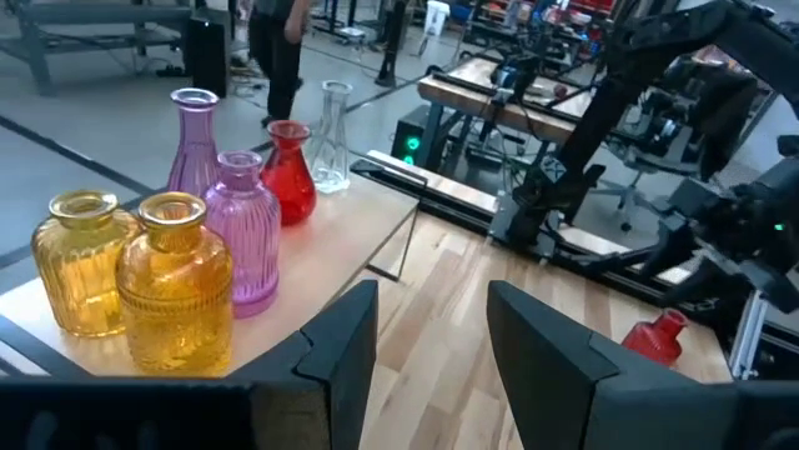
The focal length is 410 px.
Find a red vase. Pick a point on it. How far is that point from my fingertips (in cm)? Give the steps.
Where the fingertips would meet: at (439, 299), depth ~ 11.0 cm
Red vase: at (287, 180), depth ~ 42.3 cm
Ahead = object depth - fingertip depth = 42.3 - 11.0 = 31.3 cm
Right of the fingertips ~ -13.0 cm
Down from the fingertips ~ -6.9 cm
Straight-line distance = sqrt(ahead**2 + right**2 + down**2) = sqrt(31.3**2 + (-13.0)**2 + (-6.9)**2) = 34.6 cm
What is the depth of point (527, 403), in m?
0.082
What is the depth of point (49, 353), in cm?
25.3
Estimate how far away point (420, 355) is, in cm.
52.0
